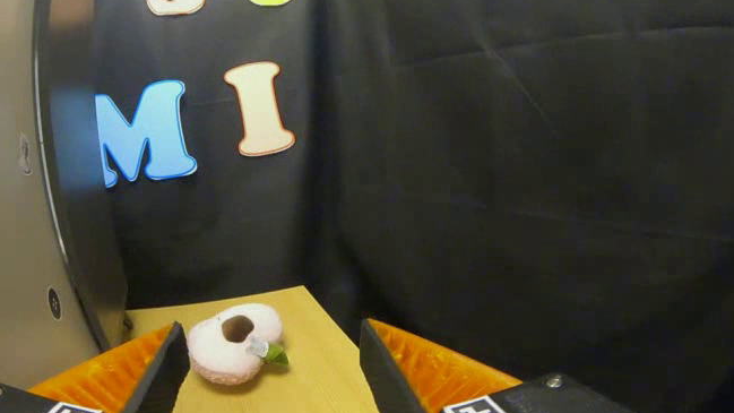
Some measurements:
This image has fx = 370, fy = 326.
In camera coordinates, pixel 344,117 has a depth of 41.5 in.
The camera sees pixel 176,192 at a depth of 34.8 in.
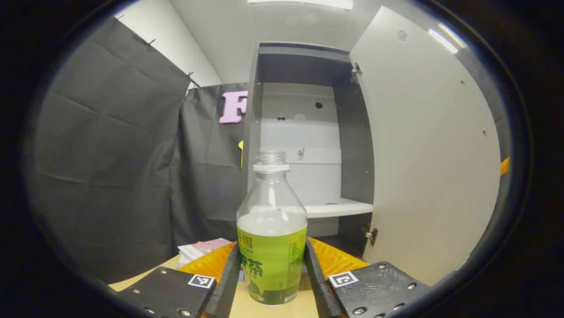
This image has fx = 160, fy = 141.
In camera coordinates, pixel 234,114 has a depth of 47.7 in.
The camera sees pixel 346,153 at a depth of 26.0 in.
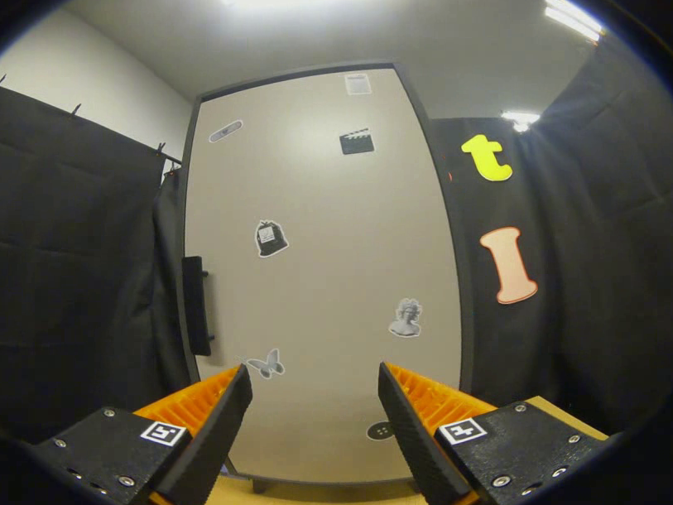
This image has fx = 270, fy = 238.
In camera coordinates, pixel 348,377 has a depth of 11.8 in.
The camera sees pixel 362,418 at a depth of 11.5 in.
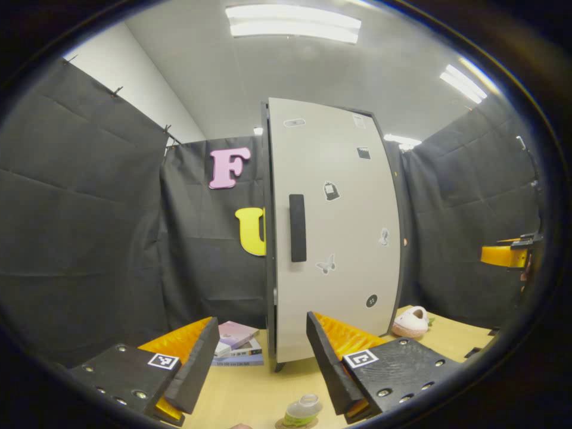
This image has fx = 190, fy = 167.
In camera coordinates, pixel 375,148 has a depth of 22.9 in.
The camera sees pixel 245,86 at a depth of 85.9 in.
